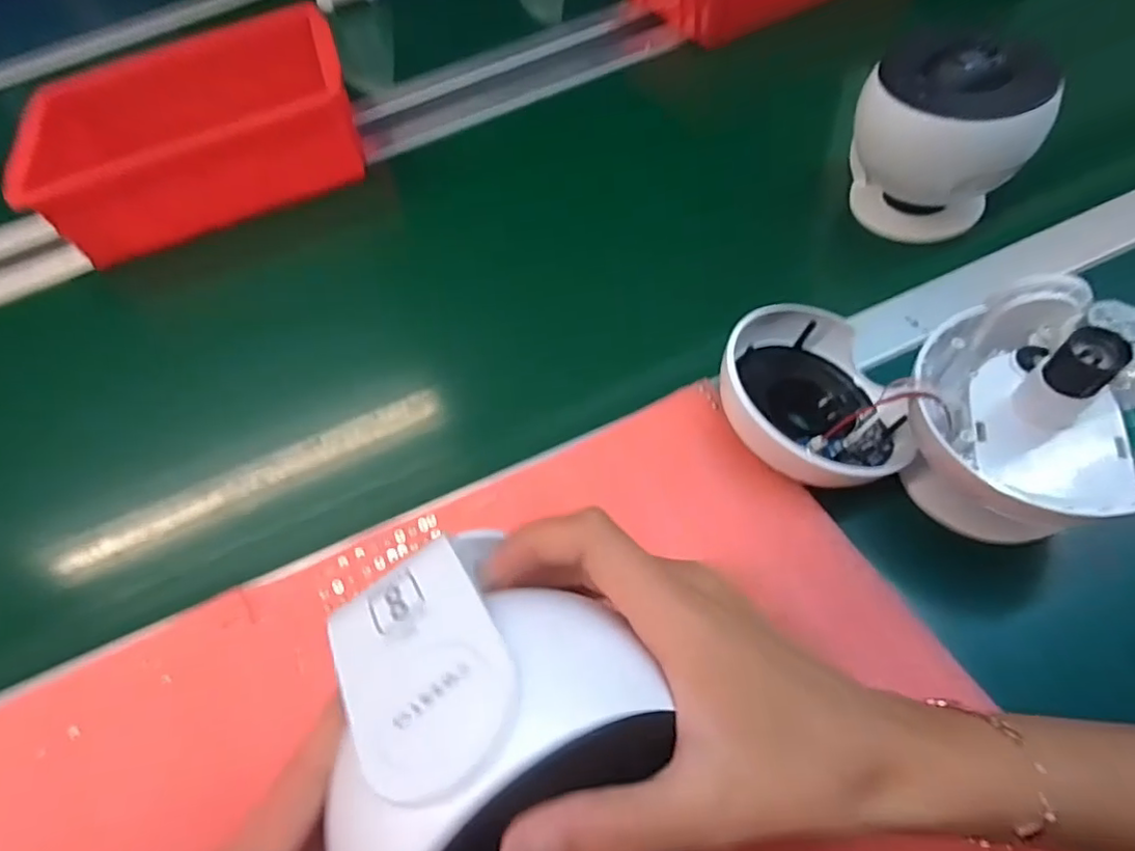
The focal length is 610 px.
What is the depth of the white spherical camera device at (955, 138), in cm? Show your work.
Endpoints: (854, 115), (1058, 115)
Actual size ≈ 14.6 cm
Size in the image = 1058 - 854 = 204 px
Distance = focal length × actual size / size in the image = 610 × 14.6 / 204 = 43.7 cm
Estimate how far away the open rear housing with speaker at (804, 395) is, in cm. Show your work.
Endpoints: (721, 403), (908, 404)
Actual size ≈ 10.9 cm
Size in the image = √((908 - 721)² + (404 - 403)²) = 187 px
Distance = focal length × actual size / size in the image = 610 × 10.9 / 187 = 35.6 cm
